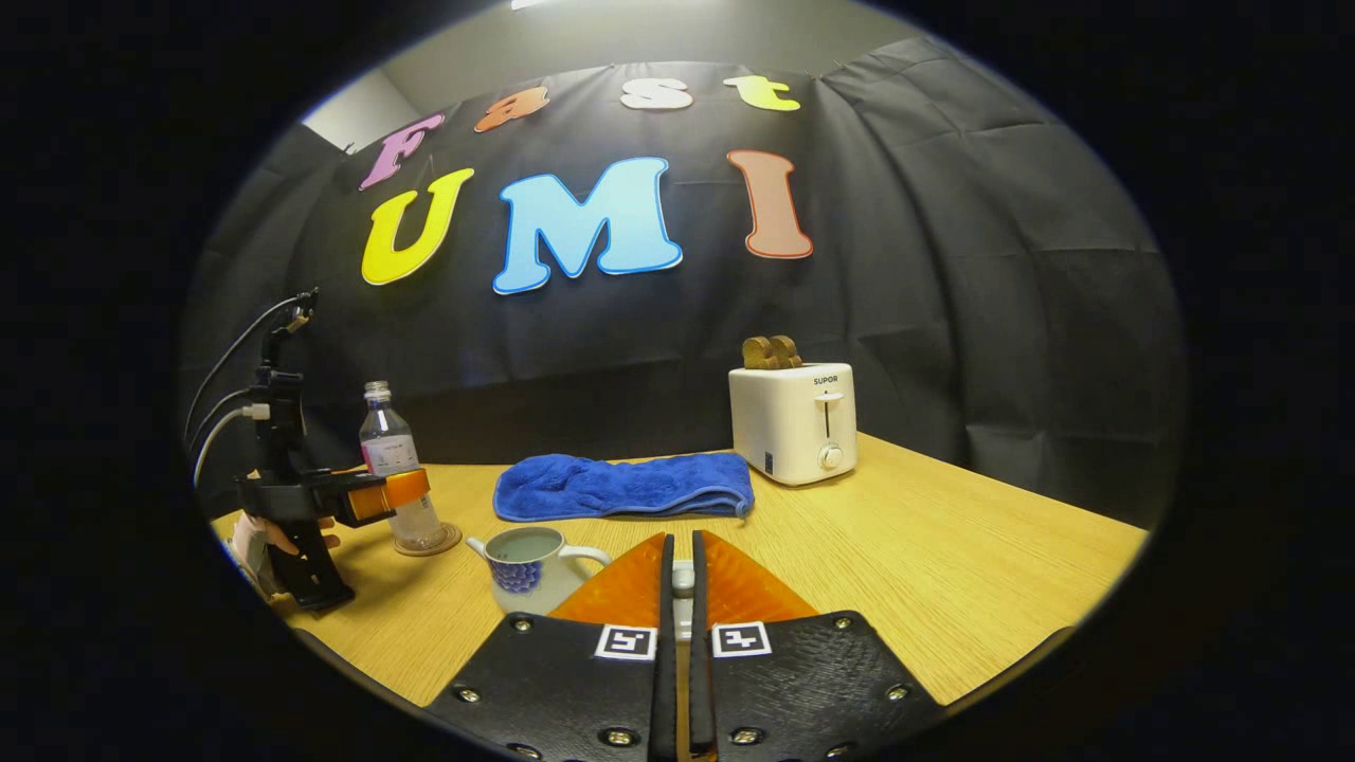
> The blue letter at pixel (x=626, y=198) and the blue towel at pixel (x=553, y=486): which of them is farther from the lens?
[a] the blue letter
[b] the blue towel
[a]
